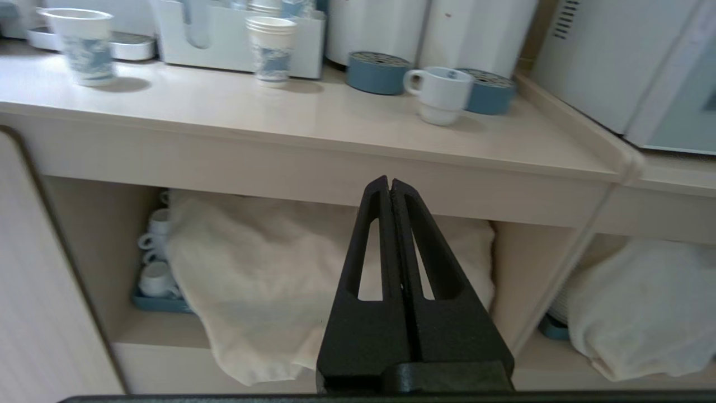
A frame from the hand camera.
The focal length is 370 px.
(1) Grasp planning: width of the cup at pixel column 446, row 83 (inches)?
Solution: 4.0 in, roughly.
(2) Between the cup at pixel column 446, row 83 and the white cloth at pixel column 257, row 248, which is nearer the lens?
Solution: The closer one is the cup.
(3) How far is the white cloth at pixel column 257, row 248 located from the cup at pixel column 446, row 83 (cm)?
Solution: Around 48.2 cm.
